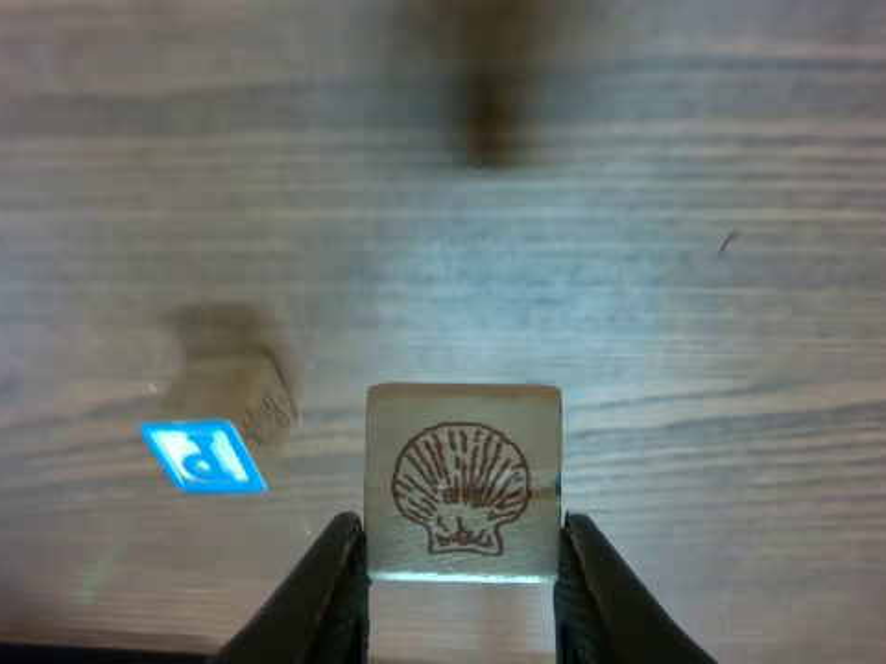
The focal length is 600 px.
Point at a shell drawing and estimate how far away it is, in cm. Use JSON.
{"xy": [460, 473], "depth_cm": 9.0}
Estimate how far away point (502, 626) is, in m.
0.28
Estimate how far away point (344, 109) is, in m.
0.14
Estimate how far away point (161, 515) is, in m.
0.25
